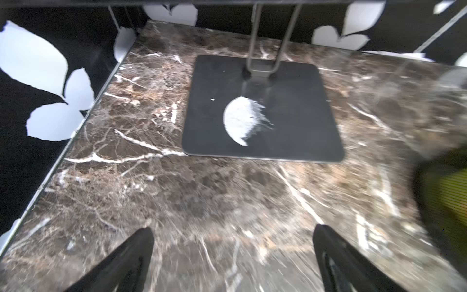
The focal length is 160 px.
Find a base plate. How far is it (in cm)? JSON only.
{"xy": [258, 118], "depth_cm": 27.3}
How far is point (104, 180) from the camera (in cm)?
22.0
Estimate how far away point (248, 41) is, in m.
0.388
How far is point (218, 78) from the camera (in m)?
0.312
